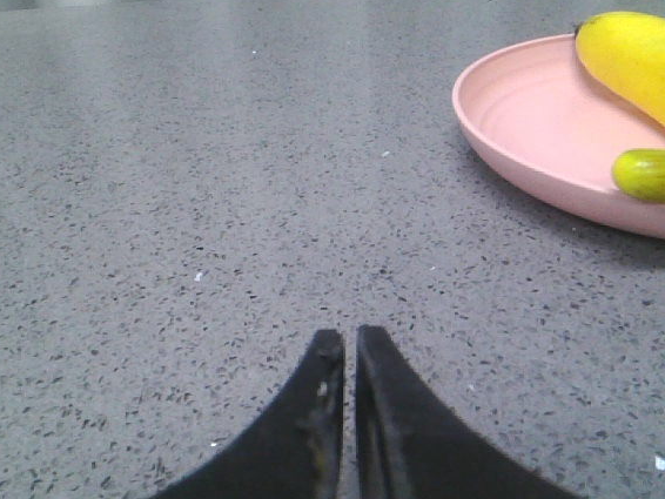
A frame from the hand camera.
Getting the TCP in line with the banana at (659, 75) takes 145 millimeters right and 45 millimeters up.
The alignment correction needed for the plate at (535, 116) in the gripper's frame is 103 millimeters right and 21 millimeters up.
For the fingertips to be even with the plate at (535, 116), the arm must advance 212 millimeters.
Ignoring sideways offset, the banana at (659, 75) is ahead of the fingertips along the tool axis by 176 millimeters.
